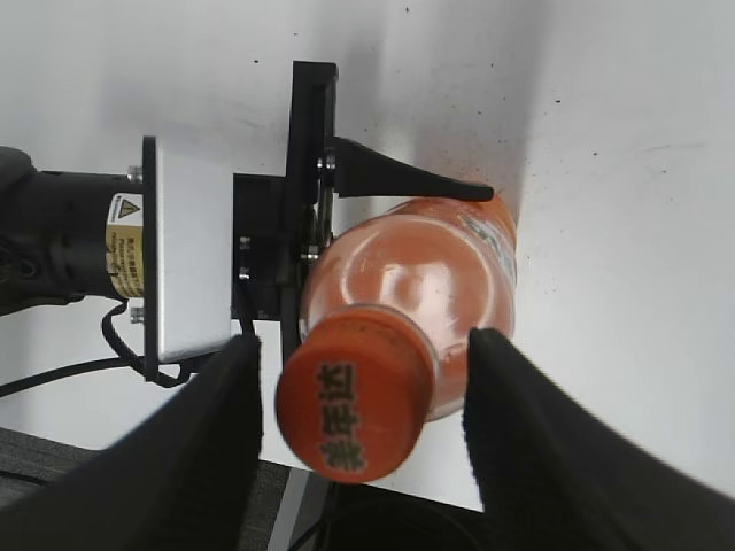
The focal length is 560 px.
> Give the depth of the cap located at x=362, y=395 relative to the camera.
102 millimetres.
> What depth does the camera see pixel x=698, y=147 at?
289 millimetres.
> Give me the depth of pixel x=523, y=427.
84 millimetres.
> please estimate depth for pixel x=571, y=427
81 millimetres.
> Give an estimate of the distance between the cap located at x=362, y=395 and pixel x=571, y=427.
37 millimetres.
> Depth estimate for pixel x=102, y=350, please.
407 millimetres.
